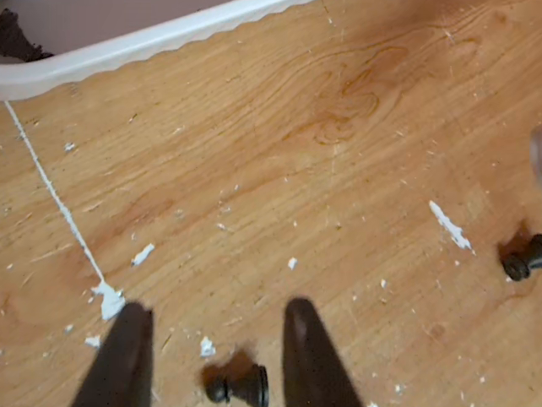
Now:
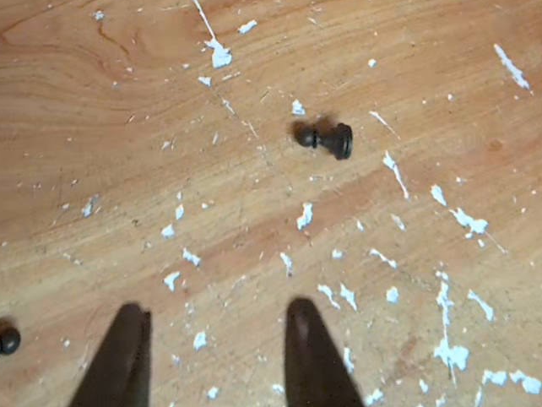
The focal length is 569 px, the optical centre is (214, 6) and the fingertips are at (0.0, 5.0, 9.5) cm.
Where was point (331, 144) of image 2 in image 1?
[245, 395]
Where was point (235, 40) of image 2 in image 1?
[129, 277]
